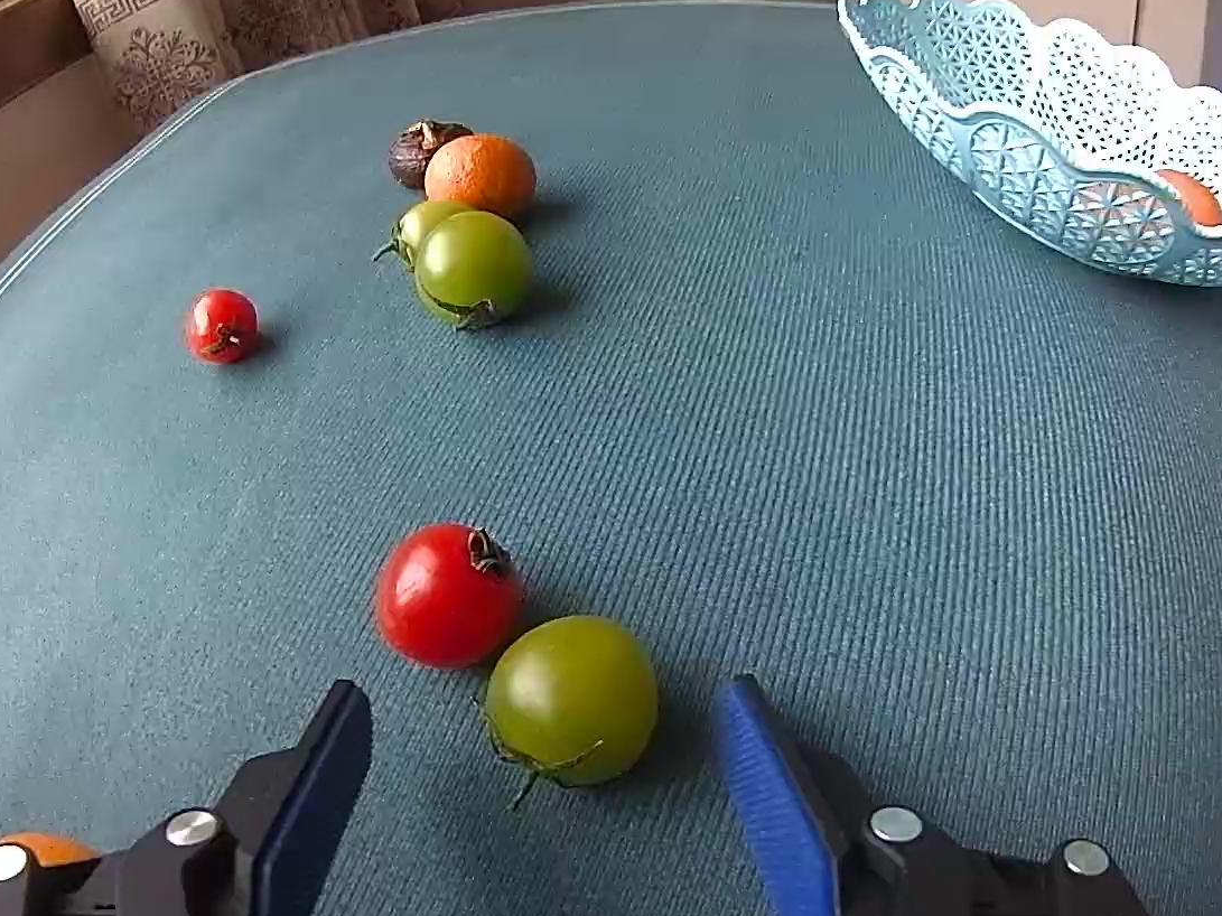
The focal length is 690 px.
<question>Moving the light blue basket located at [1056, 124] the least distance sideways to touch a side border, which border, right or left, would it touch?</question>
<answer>right</answer>
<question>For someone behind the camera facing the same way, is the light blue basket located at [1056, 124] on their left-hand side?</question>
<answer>no</answer>
